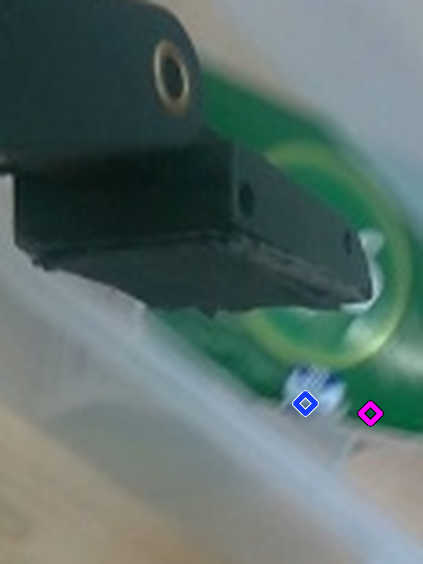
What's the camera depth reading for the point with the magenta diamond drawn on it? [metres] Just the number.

0.200

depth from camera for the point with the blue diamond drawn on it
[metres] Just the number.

0.193

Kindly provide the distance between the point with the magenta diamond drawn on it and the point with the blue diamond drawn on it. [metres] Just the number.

0.019

